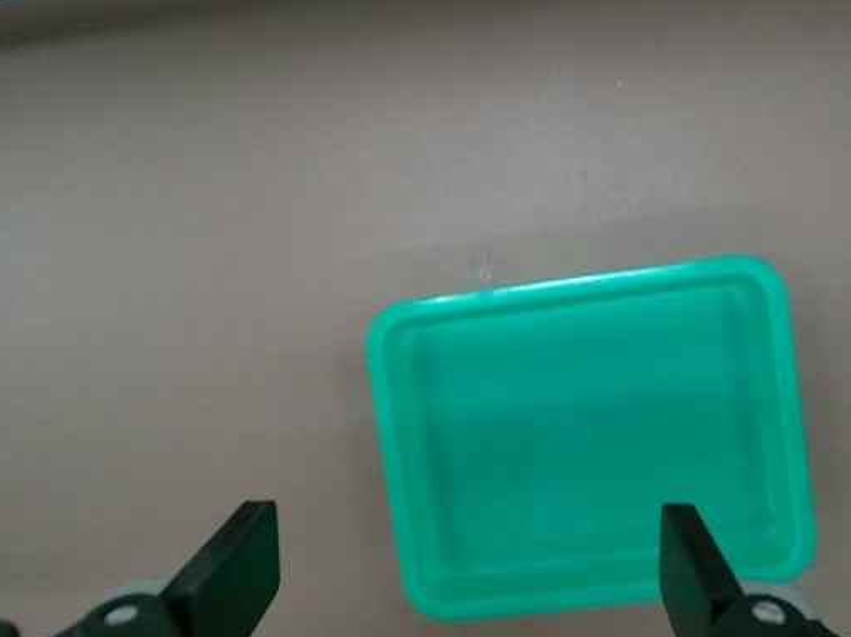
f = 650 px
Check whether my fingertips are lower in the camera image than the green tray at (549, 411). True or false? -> True
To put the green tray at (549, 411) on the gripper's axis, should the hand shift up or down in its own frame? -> Down
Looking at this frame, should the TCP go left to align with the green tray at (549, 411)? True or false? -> False
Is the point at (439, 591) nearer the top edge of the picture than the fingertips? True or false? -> False
